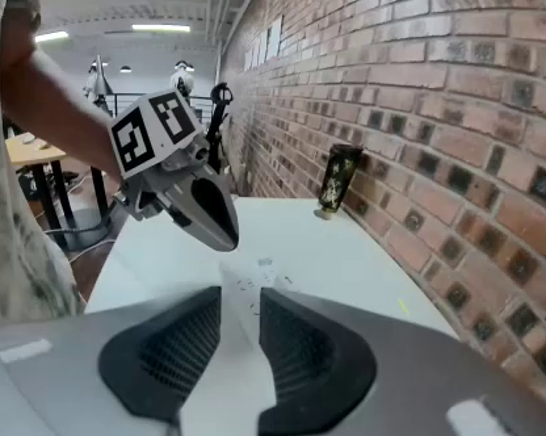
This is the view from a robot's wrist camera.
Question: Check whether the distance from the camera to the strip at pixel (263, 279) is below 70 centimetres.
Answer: yes

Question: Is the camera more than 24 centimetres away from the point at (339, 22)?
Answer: yes

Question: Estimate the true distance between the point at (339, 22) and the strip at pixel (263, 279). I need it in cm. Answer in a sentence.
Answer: distance from the point at (339, 22) to the strip at pixel (263, 279) is roughly 85.3 centimetres

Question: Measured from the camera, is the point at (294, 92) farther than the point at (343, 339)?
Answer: yes

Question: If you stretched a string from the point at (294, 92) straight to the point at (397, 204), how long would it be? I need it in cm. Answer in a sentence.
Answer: A straight line from the point at (294, 92) to the point at (397, 204) would be 76.3 centimetres long.

